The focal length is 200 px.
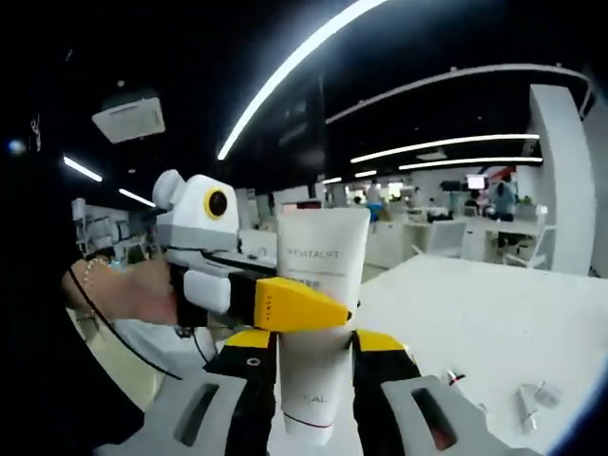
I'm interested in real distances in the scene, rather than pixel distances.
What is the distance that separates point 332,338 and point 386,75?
307.5 cm

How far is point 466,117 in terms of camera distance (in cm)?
261.6

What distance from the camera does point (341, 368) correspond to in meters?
0.095

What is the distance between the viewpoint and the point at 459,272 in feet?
2.543

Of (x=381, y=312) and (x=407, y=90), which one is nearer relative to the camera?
(x=381, y=312)

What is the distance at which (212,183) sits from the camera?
0.150 metres

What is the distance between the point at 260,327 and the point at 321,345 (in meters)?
0.034

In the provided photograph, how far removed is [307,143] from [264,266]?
1.703 feet

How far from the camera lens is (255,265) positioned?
6.47 inches

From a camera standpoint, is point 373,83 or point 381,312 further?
point 373,83

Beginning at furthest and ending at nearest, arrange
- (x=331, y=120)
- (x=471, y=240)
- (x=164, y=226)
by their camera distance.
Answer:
1. (x=331, y=120)
2. (x=471, y=240)
3. (x=164, y=226)

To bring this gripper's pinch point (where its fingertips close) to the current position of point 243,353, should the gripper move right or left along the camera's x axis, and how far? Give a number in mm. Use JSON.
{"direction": "left", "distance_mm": 43}

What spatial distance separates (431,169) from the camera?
482.3 cm

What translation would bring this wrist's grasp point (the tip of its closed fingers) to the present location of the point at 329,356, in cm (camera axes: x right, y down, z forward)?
(-0.4, 0.9, -3.3)

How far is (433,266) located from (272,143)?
3.222 ft

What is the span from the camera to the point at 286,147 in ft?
2.268

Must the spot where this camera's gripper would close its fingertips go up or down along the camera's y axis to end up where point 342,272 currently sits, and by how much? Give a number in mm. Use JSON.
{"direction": "up", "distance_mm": 36}

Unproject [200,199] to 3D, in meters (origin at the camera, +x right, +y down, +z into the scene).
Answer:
(-0.093, -0.031, 0.141)

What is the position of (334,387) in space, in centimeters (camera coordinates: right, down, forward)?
(1.0, 8.3, 8.8)

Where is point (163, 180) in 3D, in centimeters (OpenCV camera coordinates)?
(-12.7, -4.8, 12.8)

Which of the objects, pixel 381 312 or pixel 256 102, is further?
pixel 256 102

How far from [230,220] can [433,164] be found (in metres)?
6.085

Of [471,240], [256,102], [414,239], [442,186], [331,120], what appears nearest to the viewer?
[471,240]

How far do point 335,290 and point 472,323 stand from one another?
58.0 centimetres

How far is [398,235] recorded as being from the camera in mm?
2664

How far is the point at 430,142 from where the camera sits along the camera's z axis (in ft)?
13.467

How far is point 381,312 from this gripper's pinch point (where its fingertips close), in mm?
551
